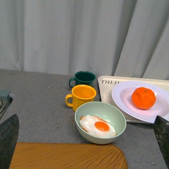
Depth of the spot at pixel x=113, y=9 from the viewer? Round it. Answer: approximately 0.58 metres
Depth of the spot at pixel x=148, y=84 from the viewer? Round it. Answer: approximately 0.67 metres
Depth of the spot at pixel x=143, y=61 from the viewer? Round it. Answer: approximately 0.70 metres
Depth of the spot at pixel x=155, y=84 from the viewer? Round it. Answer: approximately 0.72 metres
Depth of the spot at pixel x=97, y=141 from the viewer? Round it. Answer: approximately 0.39 metres
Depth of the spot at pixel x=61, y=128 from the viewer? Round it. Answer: approximately 0.45 metres
